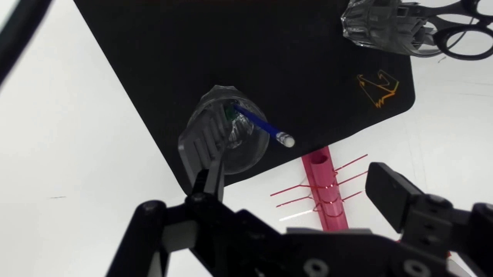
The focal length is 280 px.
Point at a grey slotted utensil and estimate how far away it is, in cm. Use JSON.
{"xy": [200, 142], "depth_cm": 24.0}
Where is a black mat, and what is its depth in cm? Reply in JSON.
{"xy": [154, 57], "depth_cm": 35.3}
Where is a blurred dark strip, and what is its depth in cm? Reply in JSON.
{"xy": [17, 35], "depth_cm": 32.9}
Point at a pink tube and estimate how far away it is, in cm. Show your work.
Pixel: (327, 192)
Opposite edges: (312, 194), (339, 187)
Apparent size = √((339 - 312)² + (194 - 187)²) = 28 px
Physical size ≈ 4.4 cm
Distance from the camera = focal length × physical size / apparent size = 280 × 4.4 / 28 = 44.0 cm
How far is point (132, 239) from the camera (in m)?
0.089
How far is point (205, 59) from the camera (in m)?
0.360
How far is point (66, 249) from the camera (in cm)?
44.0
